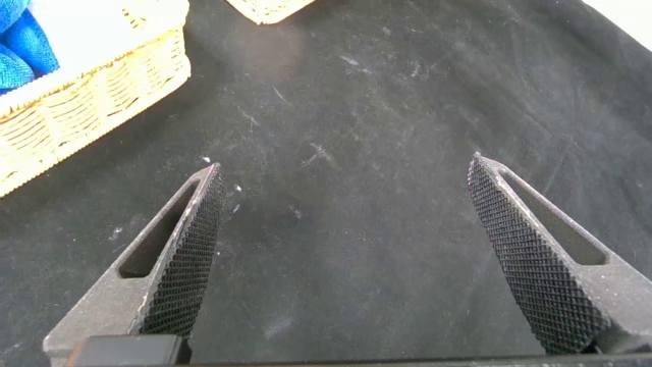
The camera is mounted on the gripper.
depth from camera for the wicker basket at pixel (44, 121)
About 20.1 centimeters.
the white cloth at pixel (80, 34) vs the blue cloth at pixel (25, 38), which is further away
The white cloth.
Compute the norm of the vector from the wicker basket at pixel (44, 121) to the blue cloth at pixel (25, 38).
About 5.5 centimeters.
